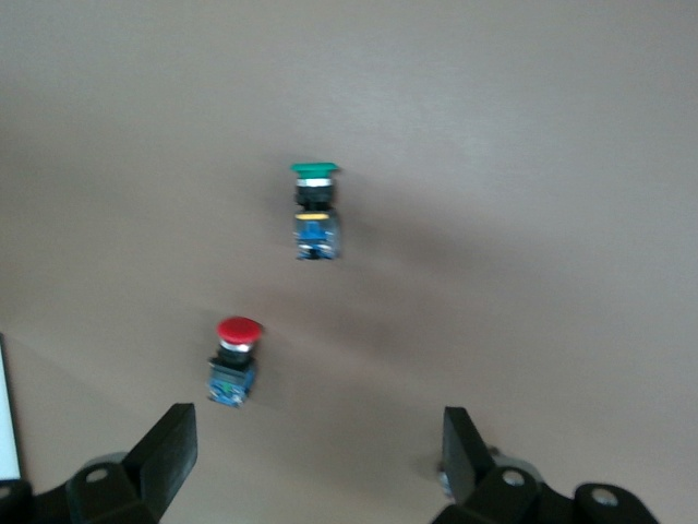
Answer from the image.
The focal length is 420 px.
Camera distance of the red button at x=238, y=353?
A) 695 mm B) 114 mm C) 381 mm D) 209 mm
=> C
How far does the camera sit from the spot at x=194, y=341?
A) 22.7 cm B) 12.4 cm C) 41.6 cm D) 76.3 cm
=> C
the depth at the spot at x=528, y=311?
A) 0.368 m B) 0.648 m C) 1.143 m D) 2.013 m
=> A
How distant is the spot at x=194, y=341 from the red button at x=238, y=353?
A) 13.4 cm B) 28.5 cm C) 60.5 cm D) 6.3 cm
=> D
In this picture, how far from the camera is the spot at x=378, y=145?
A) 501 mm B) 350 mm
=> B
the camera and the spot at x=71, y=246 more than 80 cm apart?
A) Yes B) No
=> B
